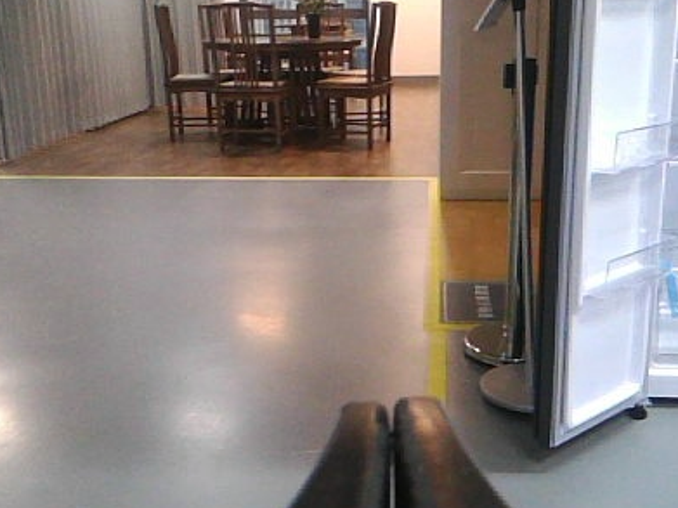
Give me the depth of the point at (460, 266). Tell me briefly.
The depth is 11.0ft.
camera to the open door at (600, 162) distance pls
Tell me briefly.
It's 5.6ft away.
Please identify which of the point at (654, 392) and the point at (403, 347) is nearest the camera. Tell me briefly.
The point at (654, 392) is in front.
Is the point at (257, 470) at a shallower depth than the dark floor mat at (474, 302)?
yes
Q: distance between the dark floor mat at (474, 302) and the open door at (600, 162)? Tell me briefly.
roughly 4.2ft
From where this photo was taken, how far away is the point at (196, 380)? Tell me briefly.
About 7.9ft from the camera.
